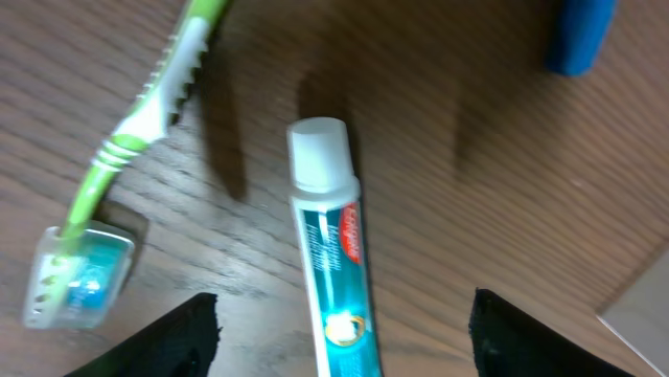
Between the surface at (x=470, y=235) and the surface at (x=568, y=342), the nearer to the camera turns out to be the surface at (x=568, y=342).
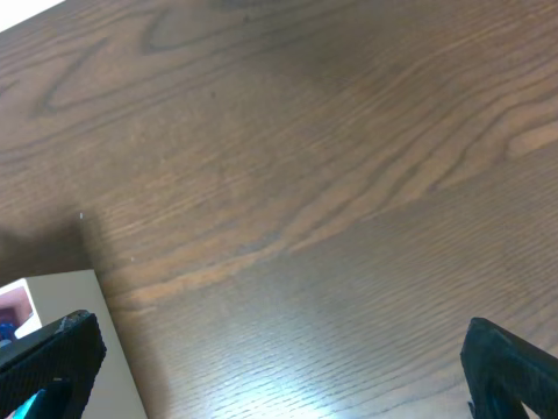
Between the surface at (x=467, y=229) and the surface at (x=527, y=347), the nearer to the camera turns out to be the surface at (x=527, y=347).
